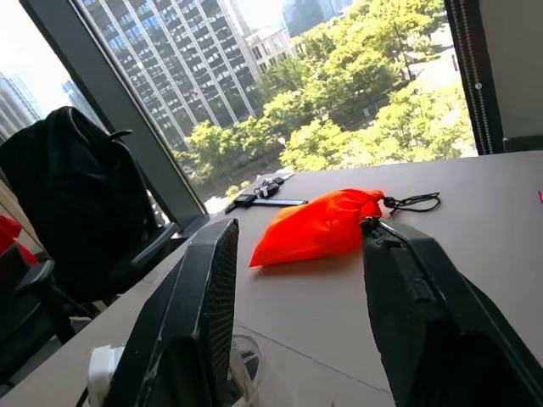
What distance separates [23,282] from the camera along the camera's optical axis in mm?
988

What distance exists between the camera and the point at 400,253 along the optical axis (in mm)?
75

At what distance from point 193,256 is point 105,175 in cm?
92.1

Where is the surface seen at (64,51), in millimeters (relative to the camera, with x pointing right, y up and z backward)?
(-665, 522, -1110)

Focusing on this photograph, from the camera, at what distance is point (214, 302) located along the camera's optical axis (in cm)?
6.8

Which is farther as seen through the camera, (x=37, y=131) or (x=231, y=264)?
(x=37, y=131)

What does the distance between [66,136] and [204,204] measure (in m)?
0.62

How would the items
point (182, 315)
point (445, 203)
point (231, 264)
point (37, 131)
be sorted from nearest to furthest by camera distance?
point (182, 315)
point (231, 264)
point (445, 203)
point (37, 131)

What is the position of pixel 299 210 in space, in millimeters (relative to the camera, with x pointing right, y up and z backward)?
(45, -3, -481)

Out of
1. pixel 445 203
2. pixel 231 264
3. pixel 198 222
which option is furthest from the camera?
pixel 198 222

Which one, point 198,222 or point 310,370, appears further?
point 198,222

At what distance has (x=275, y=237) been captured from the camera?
0.49m

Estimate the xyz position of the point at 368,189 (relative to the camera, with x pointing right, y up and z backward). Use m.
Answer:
(0.169, 0.032, -0.568)

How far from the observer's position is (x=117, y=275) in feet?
2.67

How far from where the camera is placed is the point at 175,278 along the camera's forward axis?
2.79 inches

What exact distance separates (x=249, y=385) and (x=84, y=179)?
751mm

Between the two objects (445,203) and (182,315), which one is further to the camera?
(445,203)

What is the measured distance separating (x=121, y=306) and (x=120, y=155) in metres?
0.44

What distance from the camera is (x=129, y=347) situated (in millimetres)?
60

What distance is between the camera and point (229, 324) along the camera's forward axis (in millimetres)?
81

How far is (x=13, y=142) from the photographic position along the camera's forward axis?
907 mm

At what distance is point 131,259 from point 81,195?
0.741ft

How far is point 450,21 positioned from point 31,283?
1.14 metres
